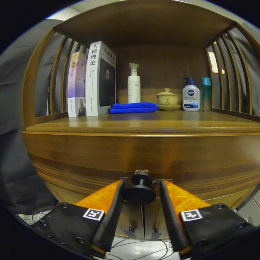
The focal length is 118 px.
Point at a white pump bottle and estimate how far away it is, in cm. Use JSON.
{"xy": [134, 85], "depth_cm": 34.9}
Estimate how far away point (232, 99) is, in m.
0.28
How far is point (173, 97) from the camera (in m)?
0.34
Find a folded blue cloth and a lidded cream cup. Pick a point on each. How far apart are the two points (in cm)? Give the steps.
Folded blue cloth: pixel (133, 107), depth ≈ 31.8 cm
Lidded cream cup: pixel (168, 98), depth ≈ 34.3 cm
Difference in the image plane ≈ 11.1 cm
Depth difference = 34.3 − 31.8 = 2.5 cm
Straight-line distance = √(difference in the image plane² + depth difference²) = √(11.1² + 2.5²) = 11.4 cm
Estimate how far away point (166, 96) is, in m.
0.34
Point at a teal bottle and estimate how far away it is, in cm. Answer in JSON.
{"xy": [205, 92], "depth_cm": 33.3}
